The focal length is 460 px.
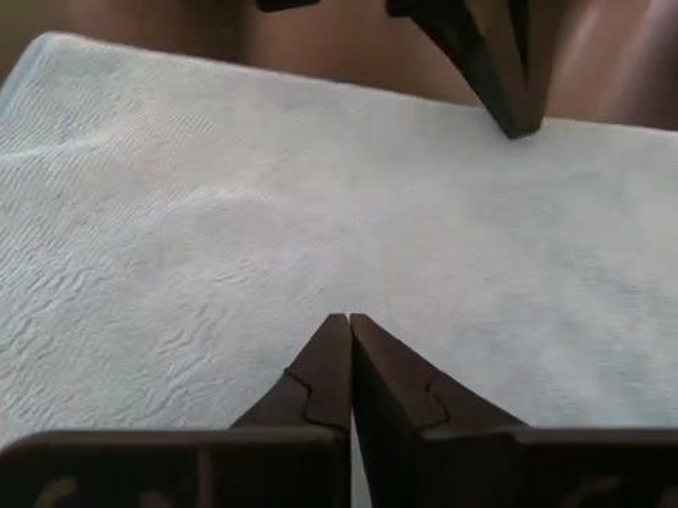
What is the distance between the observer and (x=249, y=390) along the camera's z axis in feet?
0.393

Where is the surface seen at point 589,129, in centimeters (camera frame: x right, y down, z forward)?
(9.8, -4.9, 18.6)

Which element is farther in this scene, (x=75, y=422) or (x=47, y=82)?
(x=47, y=82)

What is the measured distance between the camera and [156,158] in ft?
0.533

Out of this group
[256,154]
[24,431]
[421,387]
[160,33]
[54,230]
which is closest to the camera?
[421,387]

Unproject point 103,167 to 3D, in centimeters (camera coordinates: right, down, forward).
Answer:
(-8.4, -3.1, 15.6)

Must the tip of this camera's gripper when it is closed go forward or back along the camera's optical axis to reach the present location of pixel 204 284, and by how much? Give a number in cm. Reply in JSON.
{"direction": "forward", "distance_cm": 2.5}

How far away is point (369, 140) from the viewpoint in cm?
17.7

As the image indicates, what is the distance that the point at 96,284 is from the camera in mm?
131

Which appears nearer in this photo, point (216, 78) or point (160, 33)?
point (216, 78)

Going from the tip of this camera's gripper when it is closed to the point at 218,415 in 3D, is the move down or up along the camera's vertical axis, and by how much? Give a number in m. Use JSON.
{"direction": "down", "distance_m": 0.022}

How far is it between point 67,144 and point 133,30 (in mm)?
100

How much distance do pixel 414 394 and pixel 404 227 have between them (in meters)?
0.094

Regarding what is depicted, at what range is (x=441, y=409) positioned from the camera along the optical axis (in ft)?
0.207

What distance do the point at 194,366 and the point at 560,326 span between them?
0.108m

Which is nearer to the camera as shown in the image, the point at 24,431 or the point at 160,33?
the point at 24,431

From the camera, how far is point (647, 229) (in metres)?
0.165

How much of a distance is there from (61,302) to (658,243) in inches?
7.62

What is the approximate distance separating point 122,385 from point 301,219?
75 millimetres

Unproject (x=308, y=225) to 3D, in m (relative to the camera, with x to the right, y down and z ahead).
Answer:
(-0.010, -0.010, 0.153)

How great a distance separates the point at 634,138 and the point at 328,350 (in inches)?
6.61

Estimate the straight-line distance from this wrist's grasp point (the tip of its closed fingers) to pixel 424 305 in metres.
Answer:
0.039

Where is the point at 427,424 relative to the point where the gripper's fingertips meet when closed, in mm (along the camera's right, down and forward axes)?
(9, 2, -50)

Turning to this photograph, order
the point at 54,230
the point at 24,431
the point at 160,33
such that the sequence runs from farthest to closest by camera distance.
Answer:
the point at 160,33 → the point at 54,230 → the point at 24,431

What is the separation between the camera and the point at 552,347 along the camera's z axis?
5.41 inches

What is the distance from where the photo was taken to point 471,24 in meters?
0.160

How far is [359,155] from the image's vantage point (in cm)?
17.3
